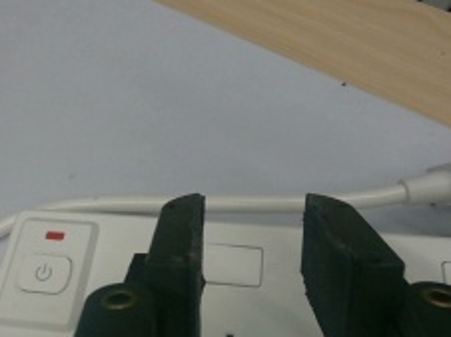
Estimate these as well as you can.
To push the power button at column 46, row 270 off the farther of the photo's left and right edges, which side of it do I poke, left or right?
left

Suppose the power button at column 46, row 270 gets nudged to the right in the picture; would it end up more centred?
yes

